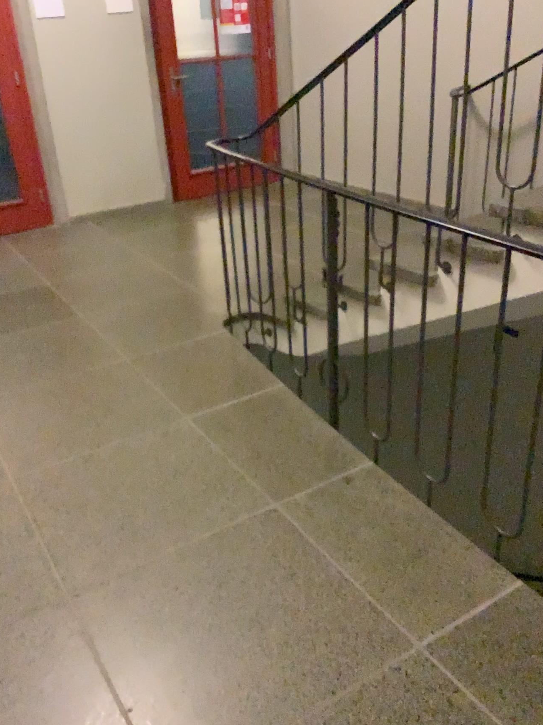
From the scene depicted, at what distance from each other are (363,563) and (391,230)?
1061 mm

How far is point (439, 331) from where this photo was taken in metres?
2.69

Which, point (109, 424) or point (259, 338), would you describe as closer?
point (109, 424)

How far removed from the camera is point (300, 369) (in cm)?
299

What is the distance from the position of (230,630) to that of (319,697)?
0.98 ft

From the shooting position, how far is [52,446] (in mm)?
2599

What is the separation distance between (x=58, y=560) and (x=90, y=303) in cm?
216

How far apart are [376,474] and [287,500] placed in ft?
1.07

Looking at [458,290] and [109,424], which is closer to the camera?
[458,290]

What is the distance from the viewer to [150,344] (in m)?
3.38

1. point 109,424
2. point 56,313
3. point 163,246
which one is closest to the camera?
point 109,424

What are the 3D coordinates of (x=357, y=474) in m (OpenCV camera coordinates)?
(0.30, 0.39, 2.34)

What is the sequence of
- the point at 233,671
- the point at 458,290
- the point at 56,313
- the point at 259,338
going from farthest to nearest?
the point at 56,313 > the point at 259,338 > the point at 458,290 > the point at 233,671

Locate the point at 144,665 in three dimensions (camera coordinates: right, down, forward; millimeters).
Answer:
(-314, 749, 1677)

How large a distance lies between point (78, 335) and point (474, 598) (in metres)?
2.44

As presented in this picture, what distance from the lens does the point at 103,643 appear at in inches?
68.7

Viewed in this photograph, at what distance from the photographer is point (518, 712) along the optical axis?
5.00ft

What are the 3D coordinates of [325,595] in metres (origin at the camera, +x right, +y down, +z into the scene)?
(0.15, 0.64, 1.86)

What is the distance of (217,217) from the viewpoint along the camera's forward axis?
11.1ft

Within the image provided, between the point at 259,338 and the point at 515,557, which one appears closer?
the point at 515,557

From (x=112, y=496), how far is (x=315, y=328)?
1297 mm

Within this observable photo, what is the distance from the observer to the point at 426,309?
2812 mm

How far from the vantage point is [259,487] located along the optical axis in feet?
7.61
